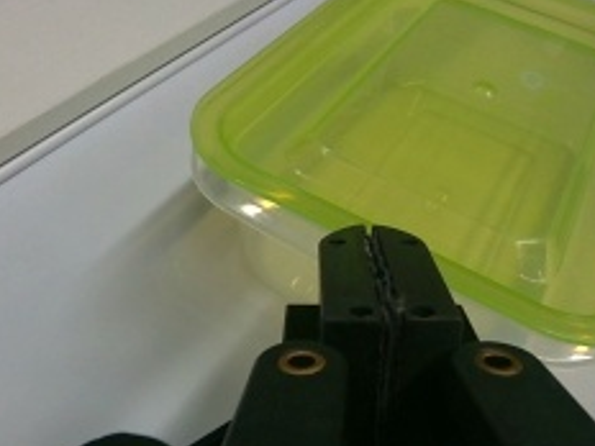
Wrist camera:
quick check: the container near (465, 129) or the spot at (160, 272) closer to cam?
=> Of the container near (465, 129) and the spot at (160, 272), the one in front from the camera's view is the spot at (160, 272).
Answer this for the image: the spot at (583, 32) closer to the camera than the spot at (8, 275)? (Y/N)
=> N.
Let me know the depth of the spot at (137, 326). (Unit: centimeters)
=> The spot at (137, 326) is at a depth of 14.6 centimeters.
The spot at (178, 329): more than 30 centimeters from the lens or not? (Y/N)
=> N.
